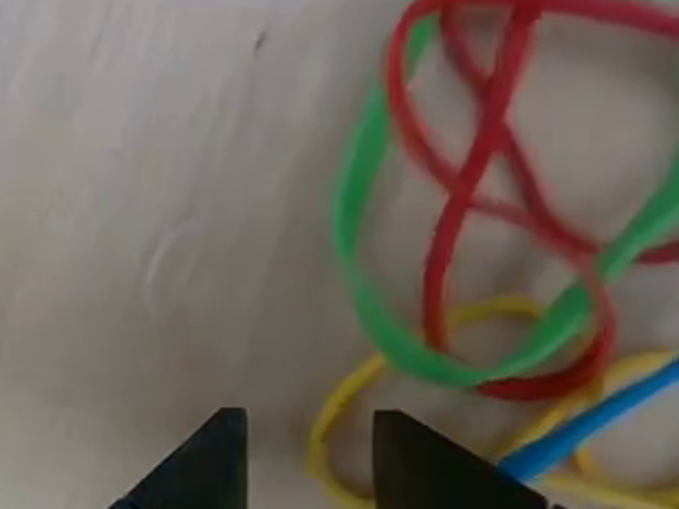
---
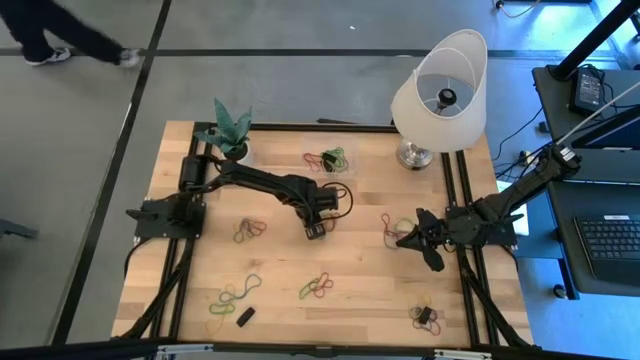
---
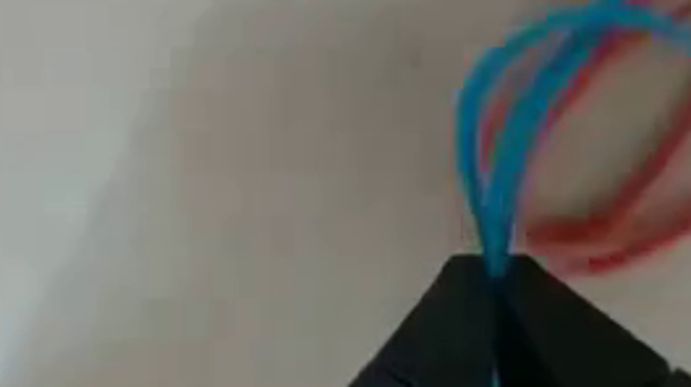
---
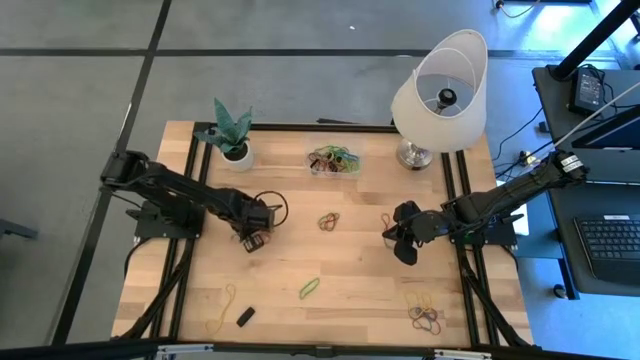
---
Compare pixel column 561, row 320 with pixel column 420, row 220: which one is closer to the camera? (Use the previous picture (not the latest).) pixel column 561, row 320
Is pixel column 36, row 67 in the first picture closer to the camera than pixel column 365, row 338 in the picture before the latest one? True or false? True.
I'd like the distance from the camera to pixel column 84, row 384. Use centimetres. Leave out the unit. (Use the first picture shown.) 10.1
